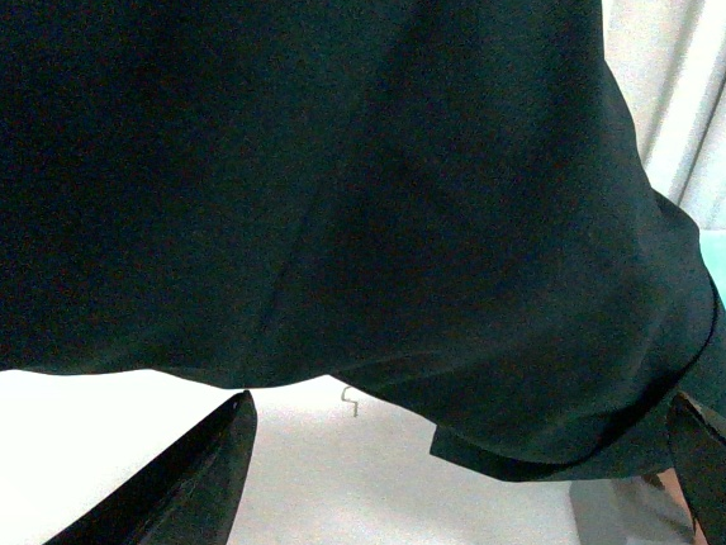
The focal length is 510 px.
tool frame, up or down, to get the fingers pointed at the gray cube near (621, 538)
down

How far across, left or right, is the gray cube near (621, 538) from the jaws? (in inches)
right 4 in

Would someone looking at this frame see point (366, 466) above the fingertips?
no

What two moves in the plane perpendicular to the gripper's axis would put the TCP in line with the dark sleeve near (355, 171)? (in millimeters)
left 17 mm; up 45 mm

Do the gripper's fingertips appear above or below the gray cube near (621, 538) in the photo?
above

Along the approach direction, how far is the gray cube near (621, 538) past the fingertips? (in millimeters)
approximately 97 mm

